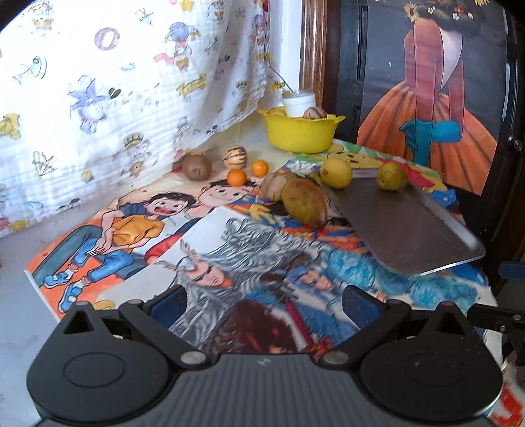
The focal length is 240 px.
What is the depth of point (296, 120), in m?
0.492
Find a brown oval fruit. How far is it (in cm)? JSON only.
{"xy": [305, 203], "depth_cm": 29.1}
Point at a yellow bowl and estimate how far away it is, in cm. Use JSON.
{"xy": [300, 133], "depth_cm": 51.8}
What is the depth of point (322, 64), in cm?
58.0
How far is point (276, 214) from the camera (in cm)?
33.1
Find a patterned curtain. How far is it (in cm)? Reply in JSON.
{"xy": [131, 82], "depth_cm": 23.7}
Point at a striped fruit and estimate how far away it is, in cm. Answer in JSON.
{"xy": [234, 157], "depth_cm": 44.6}
